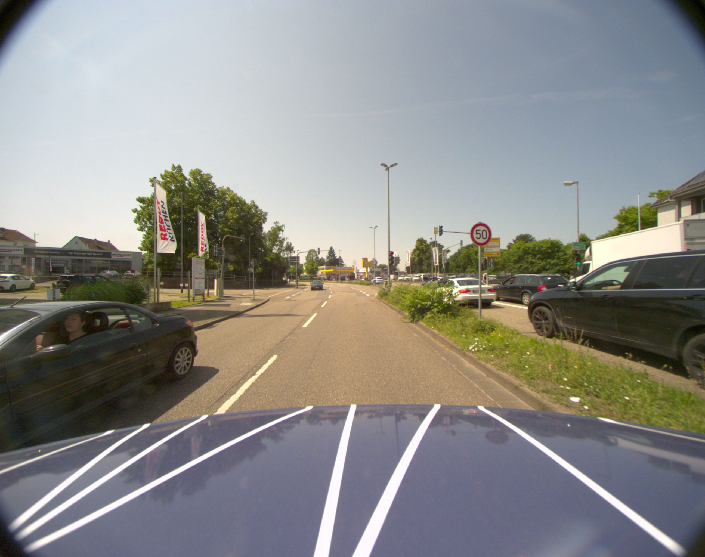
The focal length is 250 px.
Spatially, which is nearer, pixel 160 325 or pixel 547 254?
pixel 160 325

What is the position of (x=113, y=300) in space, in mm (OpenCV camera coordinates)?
(-8945, 729, 9213)

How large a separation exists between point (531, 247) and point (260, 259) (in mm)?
55974

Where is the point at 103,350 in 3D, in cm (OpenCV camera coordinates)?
(-299, 82, 295)

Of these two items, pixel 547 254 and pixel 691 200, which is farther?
pixel 547 254

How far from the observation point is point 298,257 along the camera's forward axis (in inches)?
1691

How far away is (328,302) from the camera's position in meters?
17.2

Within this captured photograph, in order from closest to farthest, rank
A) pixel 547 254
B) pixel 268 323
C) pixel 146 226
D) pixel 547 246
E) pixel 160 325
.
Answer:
pixel 160 325
pixel 268 323
pixel 146 226
pixel 547 246
pixel 547 254

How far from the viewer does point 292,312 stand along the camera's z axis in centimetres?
1257

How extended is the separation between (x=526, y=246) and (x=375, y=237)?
32.9 m

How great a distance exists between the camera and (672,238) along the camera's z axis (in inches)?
374

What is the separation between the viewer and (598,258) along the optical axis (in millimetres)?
13190

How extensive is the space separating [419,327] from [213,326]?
291 inches

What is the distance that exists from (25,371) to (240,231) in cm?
5437

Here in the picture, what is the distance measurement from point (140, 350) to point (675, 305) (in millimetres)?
7028

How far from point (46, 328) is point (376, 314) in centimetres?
944

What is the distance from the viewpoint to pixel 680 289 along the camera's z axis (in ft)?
11.9

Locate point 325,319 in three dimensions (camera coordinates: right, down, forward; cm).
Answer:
(-115, 155, 1010)

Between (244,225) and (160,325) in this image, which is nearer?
(160,325)

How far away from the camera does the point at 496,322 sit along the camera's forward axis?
8340mm

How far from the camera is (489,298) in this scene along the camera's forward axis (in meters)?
10.6

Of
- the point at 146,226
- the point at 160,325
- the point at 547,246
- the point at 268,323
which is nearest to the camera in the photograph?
the point at 160,325

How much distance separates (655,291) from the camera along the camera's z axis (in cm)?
355
